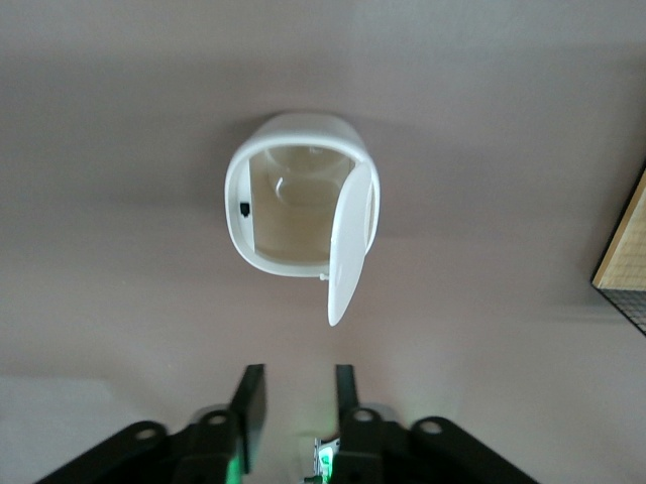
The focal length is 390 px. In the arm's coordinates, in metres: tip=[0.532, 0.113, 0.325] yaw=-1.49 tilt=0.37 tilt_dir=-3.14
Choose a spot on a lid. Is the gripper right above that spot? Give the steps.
Lid: at (350, 237)
Going straight down, the gripper lands at: (326, 152)
Error right in the picture ~ 0.023 m
Error up in the picture ~ -0.012 m
Picture right, in the arm's axes = (cos(yaw), sin(yaw)) = (cos(-1.49), sin(-1.49)) = (0.081, -0.997)
Picture up, in the arm's axes = (-sin(yaw), cos(yaw)) = (0.997, 0.081)
Move = error right * picture right + error up * picture up = 0.023 * (0.081, -0.997) + (-0.012) * (0.997, 0.081) = (-0.010, -0.024) m
New position = tip + move = (0.532, 0.113) + (-0.010, -0.024) = (0.522, 0.089) m
Length of the move = sqrt((-0.010)**2 + (-0.024)**2) = 0.026 m
Lined up (within 0.02 m)? 0.026 >= 0.02, so no
